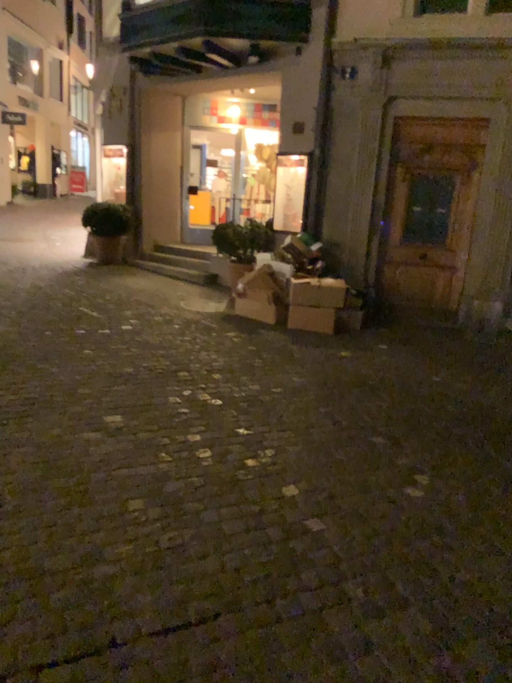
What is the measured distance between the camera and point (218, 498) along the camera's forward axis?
103 inches

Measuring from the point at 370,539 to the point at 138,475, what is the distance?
3.77ft

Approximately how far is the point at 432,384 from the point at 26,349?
11.3 feet

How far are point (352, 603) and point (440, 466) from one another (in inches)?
56.0

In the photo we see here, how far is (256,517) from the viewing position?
2486 mm

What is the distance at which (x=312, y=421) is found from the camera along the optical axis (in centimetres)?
370

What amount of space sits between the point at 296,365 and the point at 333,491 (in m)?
2.13

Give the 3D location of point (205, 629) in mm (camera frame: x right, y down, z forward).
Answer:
(-161, 960, 1811)

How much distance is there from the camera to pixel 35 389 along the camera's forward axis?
3.81 metres

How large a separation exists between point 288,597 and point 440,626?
0.52 metres

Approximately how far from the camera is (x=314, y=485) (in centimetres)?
283

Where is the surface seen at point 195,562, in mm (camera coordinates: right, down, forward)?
(-231, 877, 2137)

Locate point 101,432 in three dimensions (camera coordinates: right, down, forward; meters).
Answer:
(-0.88, 0.57, 3.21)

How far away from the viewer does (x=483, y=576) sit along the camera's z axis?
2.20m

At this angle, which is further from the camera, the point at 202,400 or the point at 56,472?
the point at 202,400

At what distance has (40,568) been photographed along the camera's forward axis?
2027 millimetres

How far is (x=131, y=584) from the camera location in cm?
199

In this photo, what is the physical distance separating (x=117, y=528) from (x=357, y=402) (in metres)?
2.30

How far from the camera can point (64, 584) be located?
1955 mm
